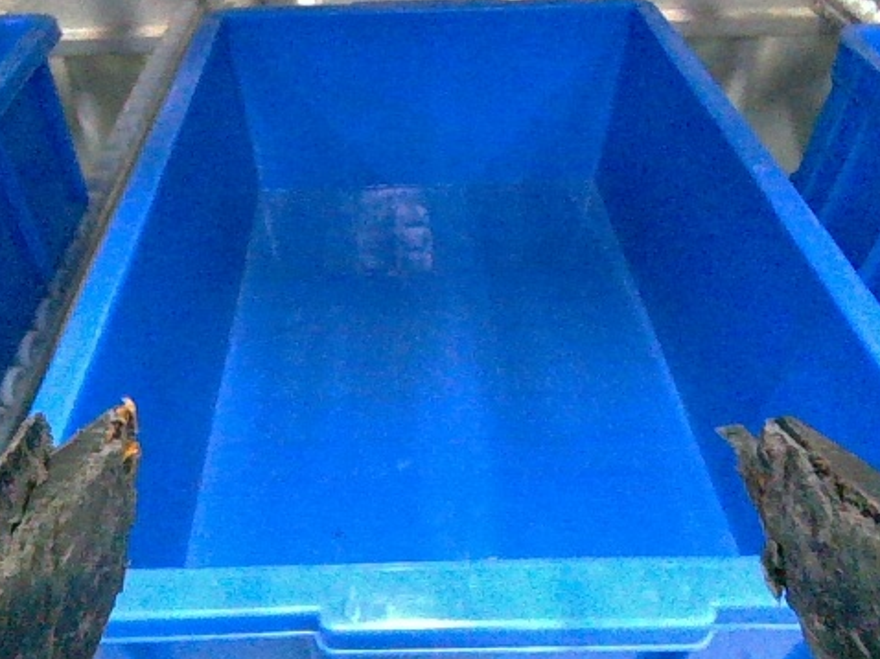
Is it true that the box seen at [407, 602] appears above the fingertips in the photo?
No.
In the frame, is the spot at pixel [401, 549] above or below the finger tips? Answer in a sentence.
The spot at pixel [401, 549] appears below the finger tips in the frame.
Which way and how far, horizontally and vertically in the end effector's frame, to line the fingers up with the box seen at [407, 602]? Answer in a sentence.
Aligning the claw with the box seen at [407, 602] in the end effector's frame takes 0.2 centimeters to the left and 13.0 centimeters down.
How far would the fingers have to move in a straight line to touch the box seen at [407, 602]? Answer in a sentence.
The box seen at [407, 602] lies roughly 14.6 centimeters from the fingertips.
